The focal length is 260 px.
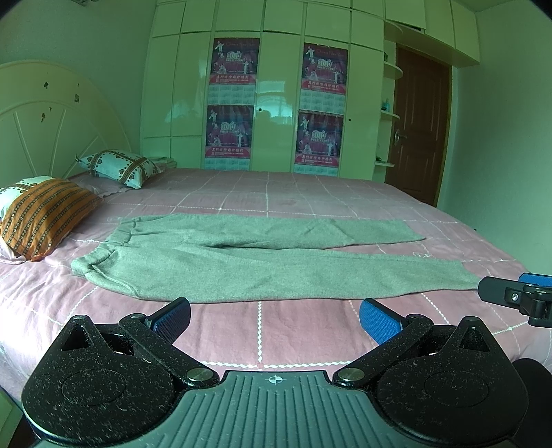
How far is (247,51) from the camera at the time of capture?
171.1 cm

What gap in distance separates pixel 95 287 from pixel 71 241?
0.29 m

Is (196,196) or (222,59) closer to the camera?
(196,196)

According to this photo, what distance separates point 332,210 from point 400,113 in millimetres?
2230

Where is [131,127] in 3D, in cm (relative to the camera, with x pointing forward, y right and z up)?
(169.1, -116.9, 89.3)

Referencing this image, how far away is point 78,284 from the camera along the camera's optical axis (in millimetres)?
310

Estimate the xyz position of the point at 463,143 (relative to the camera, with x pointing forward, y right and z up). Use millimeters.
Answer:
(2266, 2114, 1100)

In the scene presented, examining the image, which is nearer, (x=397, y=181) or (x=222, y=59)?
(x=222, y=59)

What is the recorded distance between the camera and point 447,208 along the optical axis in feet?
8.59

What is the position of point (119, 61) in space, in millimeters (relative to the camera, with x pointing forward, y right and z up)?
(1284, -1153, 1300)

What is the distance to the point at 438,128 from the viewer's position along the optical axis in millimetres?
2351

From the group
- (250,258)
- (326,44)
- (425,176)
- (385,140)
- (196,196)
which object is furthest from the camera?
(425,176)

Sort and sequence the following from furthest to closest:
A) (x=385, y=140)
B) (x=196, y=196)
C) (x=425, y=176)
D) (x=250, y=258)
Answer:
(x=425, y=176)
(x=385, y=140)
(x=196, y=196)
(x=250, y=258)

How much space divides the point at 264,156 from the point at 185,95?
884 mm

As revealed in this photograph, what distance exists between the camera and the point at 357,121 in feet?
6.39

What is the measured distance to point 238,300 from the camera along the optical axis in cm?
30.7

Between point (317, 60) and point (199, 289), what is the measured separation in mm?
2129

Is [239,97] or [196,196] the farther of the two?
[239,97]

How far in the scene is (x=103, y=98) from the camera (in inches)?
48.37

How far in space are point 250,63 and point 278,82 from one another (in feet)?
0.95

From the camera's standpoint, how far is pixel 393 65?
1.77m

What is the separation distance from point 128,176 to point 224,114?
47.55 inches

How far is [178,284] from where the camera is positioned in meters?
0.34
